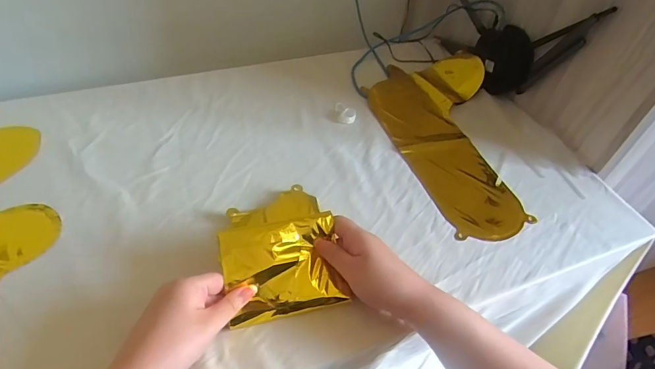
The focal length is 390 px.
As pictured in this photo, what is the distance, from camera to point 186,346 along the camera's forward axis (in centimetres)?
33.7

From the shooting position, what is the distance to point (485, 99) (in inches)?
27.92

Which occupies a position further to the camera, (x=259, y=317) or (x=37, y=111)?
(x=37, y=111)

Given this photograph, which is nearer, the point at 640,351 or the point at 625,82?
the point at 625,82

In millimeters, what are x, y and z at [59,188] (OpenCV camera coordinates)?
(-358, 5, 519)

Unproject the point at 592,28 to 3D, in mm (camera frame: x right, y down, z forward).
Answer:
(377, -222, 553)

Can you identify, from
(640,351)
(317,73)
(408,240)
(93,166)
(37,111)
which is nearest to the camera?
(408,240)

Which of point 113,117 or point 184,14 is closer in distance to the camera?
point 113,117

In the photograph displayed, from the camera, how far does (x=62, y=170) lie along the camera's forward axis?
0.542 meters

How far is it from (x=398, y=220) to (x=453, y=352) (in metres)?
0.193

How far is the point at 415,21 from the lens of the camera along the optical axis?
3.063ft

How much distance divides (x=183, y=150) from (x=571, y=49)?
0.605m

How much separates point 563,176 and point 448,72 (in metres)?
0.290

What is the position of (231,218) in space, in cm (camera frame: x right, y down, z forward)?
(-12.0, 4.3, 48.8)

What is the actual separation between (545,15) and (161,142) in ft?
2.077

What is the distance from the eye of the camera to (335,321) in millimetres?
418

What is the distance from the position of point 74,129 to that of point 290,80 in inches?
14.38

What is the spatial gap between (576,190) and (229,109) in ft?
1.823

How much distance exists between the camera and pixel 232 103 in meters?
0.666

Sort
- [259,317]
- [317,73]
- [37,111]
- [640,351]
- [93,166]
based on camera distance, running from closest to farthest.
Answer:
[259,317]
[93,166]
[37,111]
[317,73]
[640,351]

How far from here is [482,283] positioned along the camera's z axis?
459mm

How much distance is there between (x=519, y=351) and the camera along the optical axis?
1.148 feet

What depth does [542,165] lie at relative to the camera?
0.604 m
